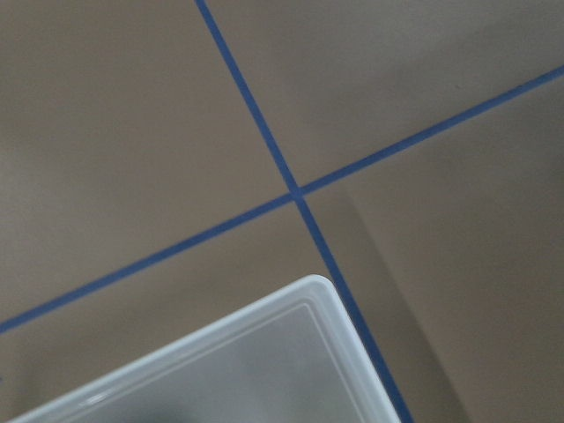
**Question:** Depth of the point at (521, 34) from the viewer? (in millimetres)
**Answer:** Roughly 450mm from the viewpoint.

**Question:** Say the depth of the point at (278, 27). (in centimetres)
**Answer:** The point at (278, 27) sits about 45.6cm away.

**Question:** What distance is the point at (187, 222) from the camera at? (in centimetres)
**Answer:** I'd estimate 40.4cm.

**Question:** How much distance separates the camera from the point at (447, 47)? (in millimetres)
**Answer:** Its depth is about 447mm.

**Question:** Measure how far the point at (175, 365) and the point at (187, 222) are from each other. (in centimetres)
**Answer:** The distance is about 13.3cm.

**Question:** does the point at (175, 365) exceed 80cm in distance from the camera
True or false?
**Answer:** False.

